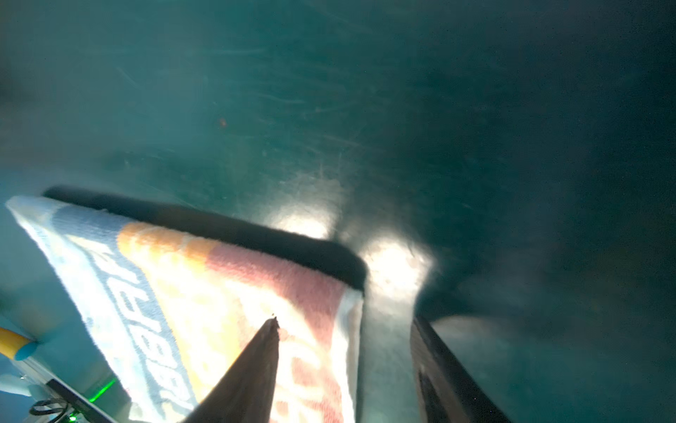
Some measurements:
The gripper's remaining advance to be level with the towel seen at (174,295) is 1.2 inches.
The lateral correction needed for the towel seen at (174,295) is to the left.
